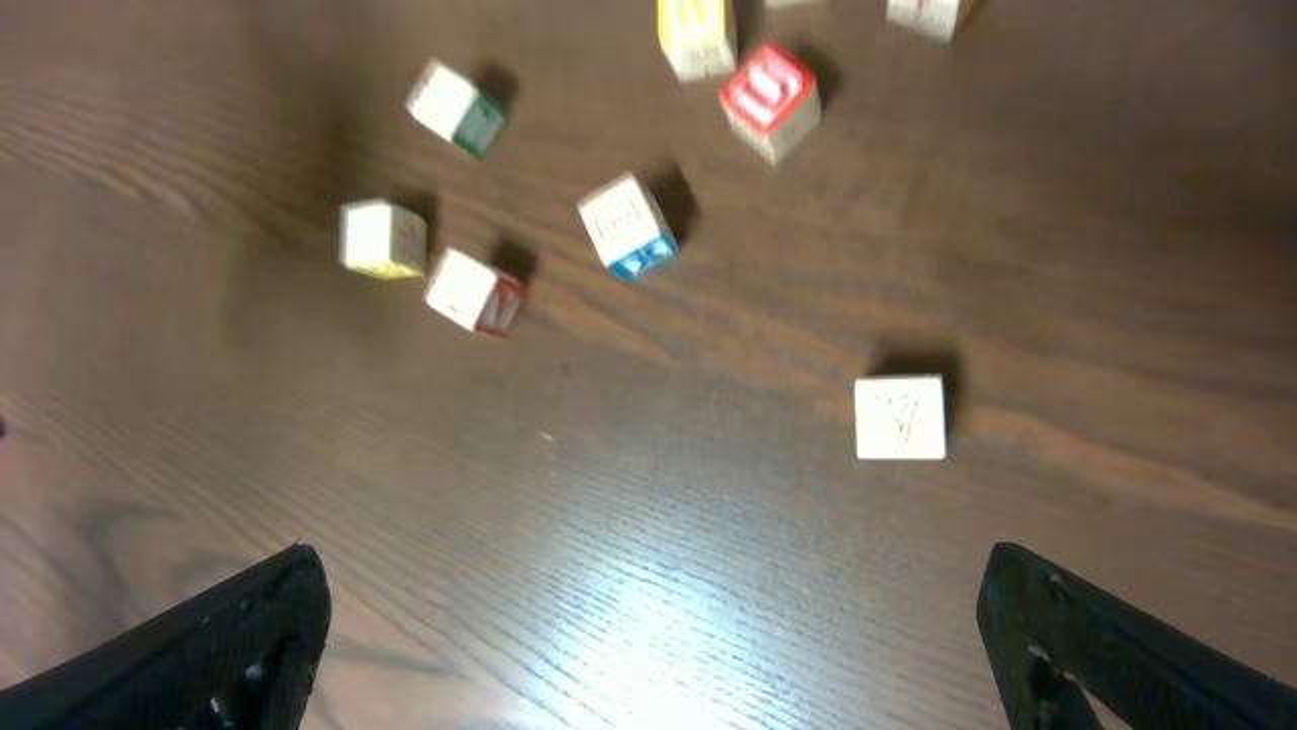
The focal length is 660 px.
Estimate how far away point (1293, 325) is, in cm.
22.8
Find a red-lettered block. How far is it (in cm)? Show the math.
Position in the image: (773, 90)
Edges: (740, 68), (806, 134)
Span in pixels = sqrt((806 - 740)**2 + (134 - 68)**2) = 93 px
Physical span ~ 4.0 cm
Depth = focal length * physical span / span in pixels = 660 * 4.0 / 93 = 28.4 cm
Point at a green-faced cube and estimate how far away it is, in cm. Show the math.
Position in the image: (448, 104)
Edges: (440, 134), (472, 84)
Span in pixels = sqrt((472 - 440)**2 + (134 - 84)**2) = 59 px
Physical span ~ 2.9 cm
Depth = focal length * physical span / span in pixels = 660 * 2.9 / 59 = 32.4 cm
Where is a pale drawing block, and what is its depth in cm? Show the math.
Position in the image: (898, 398)
Edges: (856, 417), (943, 417)
Span in pixels = 943 - 856 = 87 px
Physical span ~ 3.1 cm
Depth = focal length * physical span / span in pixels = 660 * 3.1 / 87 = 23.5 cm
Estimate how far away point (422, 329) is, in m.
0.359
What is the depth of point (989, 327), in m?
0.262
